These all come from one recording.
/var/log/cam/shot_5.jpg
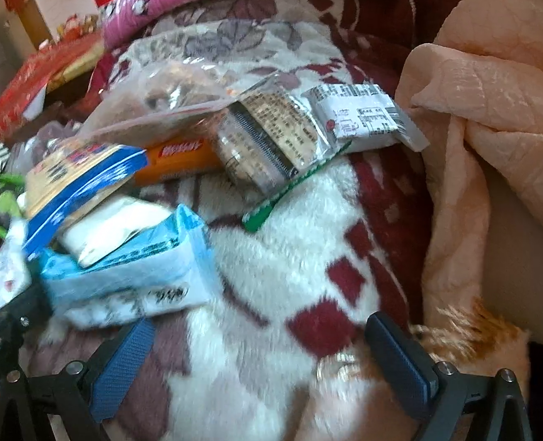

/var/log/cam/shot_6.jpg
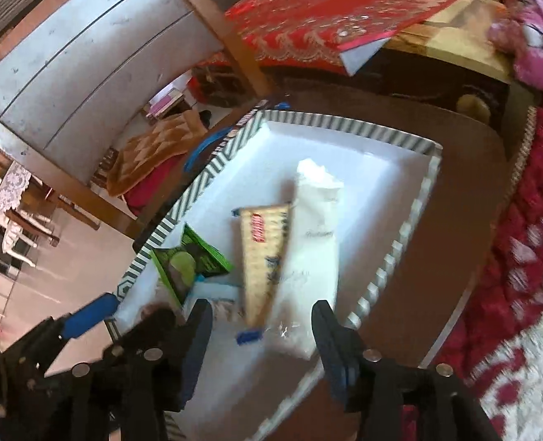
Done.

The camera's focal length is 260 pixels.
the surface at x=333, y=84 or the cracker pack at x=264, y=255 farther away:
the surface at x=333, y=84
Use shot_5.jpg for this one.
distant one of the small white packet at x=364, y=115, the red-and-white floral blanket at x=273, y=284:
the small white packet
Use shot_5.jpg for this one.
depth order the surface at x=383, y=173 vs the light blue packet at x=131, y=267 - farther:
the surface at x=383, y=173
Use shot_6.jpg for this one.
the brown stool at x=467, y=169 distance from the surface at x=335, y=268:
7 in
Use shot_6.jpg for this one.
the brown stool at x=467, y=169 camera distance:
8 in
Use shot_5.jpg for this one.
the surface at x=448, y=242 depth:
4 in
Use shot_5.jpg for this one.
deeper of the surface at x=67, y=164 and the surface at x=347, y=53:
the surface at x=347, y=53
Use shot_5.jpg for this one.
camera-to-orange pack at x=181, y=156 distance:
5 in
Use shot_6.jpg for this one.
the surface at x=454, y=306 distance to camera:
6 in
